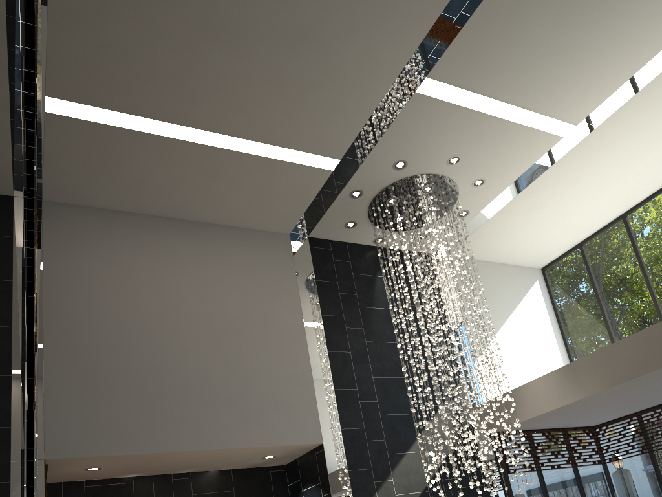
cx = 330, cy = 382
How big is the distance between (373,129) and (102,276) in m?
3.61

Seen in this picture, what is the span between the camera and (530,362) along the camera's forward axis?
957cm

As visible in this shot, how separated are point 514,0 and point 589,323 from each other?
5.93m

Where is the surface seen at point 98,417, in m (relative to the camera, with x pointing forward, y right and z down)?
(6.07, -2.53, 0.38)

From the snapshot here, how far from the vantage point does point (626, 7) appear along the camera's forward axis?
17.7 ft

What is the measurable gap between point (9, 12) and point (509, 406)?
23.9 ft

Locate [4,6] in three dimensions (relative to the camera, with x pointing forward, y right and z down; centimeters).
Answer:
(445, -260, -300)

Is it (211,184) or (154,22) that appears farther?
(211,184)

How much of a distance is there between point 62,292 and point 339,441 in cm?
378

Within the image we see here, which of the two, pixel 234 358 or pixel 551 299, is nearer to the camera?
pixel 234 358

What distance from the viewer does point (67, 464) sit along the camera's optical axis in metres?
6.05

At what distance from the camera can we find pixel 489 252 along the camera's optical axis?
31.8ft

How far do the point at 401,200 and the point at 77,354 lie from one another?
4691 mm

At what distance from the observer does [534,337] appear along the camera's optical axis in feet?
32.3

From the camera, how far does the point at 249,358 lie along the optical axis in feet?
23.4

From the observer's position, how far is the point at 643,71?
6.23 meters

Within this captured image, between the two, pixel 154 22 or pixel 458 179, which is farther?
pixel 458 179

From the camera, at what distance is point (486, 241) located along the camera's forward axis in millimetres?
9302

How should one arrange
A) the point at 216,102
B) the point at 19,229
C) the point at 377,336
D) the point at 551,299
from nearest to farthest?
the point at 216,102 → the point at 19,229 → the point at 377,336 → the point at 551,299

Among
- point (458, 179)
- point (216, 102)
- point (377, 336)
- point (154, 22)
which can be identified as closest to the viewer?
point (154, 22)

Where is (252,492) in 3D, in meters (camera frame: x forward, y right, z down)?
(7.91, -1.11, 1.56)

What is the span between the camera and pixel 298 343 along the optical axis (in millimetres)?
7571

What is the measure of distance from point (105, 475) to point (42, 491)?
136cm
